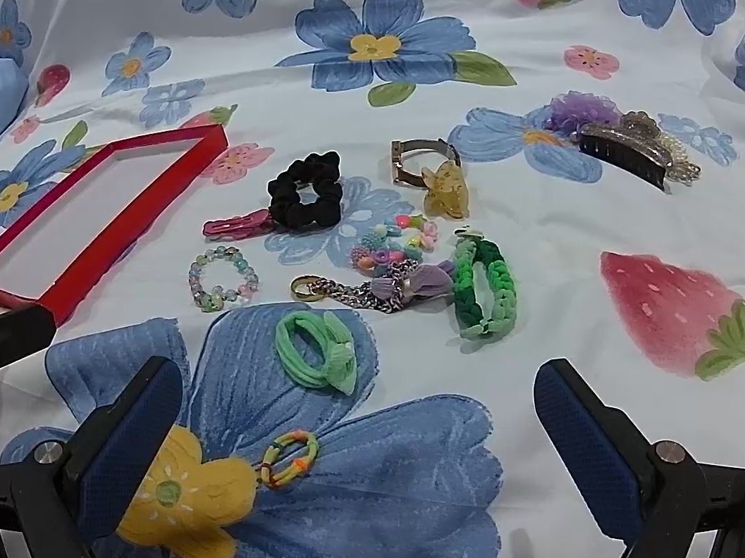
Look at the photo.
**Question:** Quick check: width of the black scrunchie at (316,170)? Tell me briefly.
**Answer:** It measures about 57 millimeters.

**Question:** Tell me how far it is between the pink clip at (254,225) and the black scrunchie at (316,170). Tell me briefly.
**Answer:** It's about 68 millimeters.

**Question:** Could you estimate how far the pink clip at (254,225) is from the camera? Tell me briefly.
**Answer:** 328 millimeters or so.

